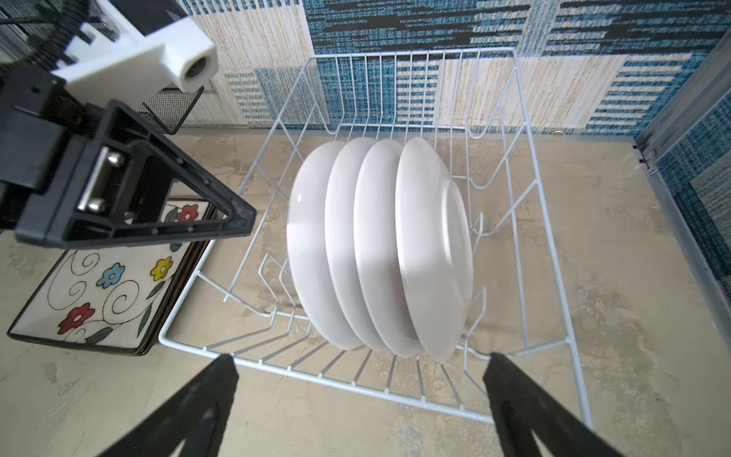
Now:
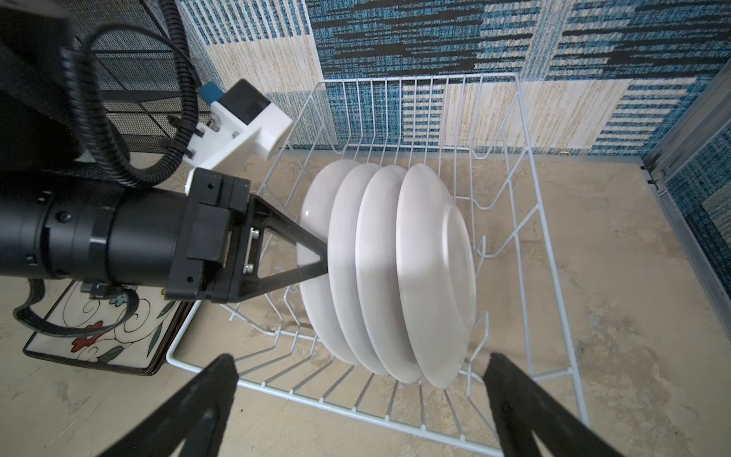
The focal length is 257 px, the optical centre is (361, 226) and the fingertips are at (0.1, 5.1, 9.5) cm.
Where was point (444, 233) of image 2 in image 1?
[443, 210]
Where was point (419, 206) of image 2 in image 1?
[418, 182]
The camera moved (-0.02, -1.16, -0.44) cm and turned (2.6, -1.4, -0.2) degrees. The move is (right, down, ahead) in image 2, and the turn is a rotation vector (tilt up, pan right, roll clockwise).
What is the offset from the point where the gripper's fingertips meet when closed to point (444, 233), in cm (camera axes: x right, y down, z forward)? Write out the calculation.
Same point in image 1: (443, 210)
Lens distortion: small, but non-square pixels can throw off triangulation
Depth ~ 19.7 cm
Right of the camera = (x - centre x) * depth / focal length = (444 - 361) * 19.7 / 257 = 6.4 cm
Down from the camera = (y - centre y) * depth / focal length = (233 - 226) * 19.7 / 257 = 0.5 cm
From the fingertips = (right, down, depth) - fingertips = (6.4, 0.5, 19.7) - (0.1, 5.1, 9.5) = (6.3, -4.6, 10.2) cm
Between the fingers? no
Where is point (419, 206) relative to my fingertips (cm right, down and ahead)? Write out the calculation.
Same point in image 1: (418, 182)
Lens distortion: small, but non-square pixels can throw off triangulation
Depth ~ 19.3 cm
Right of the camera = (x - centre x) * depth / focal length = (419 - 361) * 19.3 / 257 = 4.4 cm
Down from the camera = (y - centre y) * depth / focal length = (206 - 226) * 19.3 / 257 = -1.5 cm
From the fingertips = (right, down, depth) - fingertips = (4.4, -1.5, 19.3) - (0.1, 5.1, 9.5) = (4.3, -6.6, 9.8) cm
Between the fingers? no
